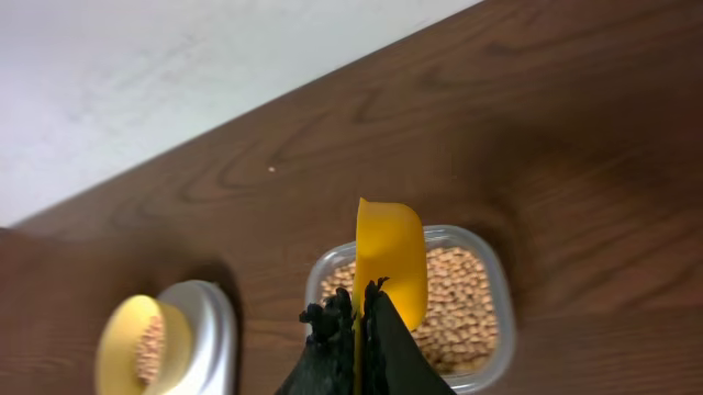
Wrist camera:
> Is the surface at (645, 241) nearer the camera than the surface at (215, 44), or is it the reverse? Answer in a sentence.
The surface at (645, 241) is nearer.
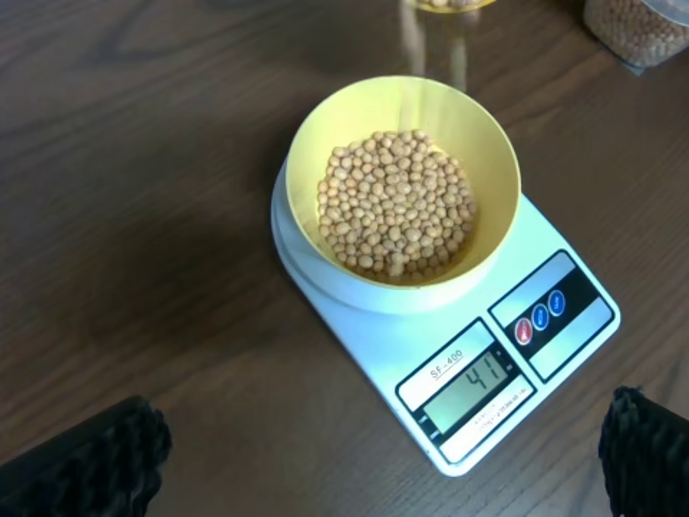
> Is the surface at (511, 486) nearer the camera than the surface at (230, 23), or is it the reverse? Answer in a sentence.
The surface at (511, 486) is nearer.
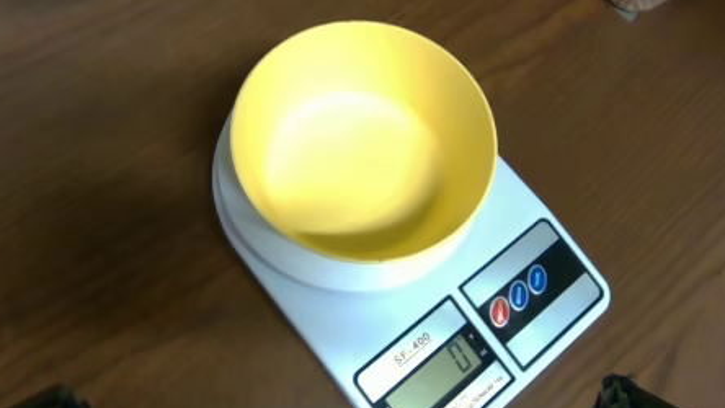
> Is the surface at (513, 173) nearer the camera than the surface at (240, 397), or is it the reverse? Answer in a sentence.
The surface at (240, 397) is nearer.
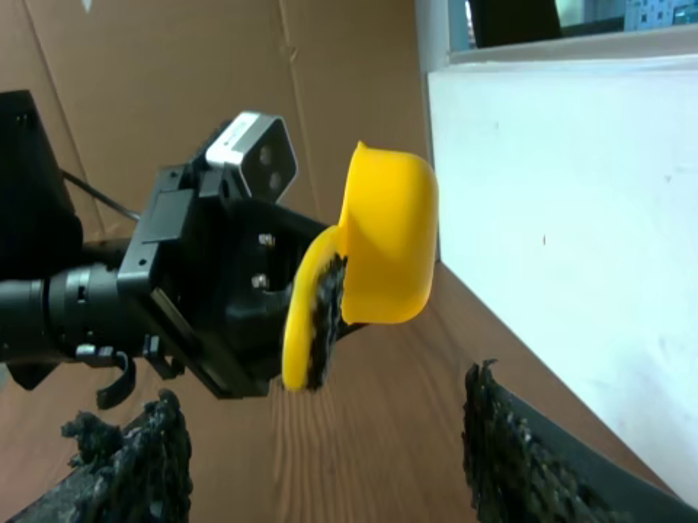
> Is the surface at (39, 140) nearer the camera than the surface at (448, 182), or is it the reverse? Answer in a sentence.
The surface at (39, 140) is nearer.
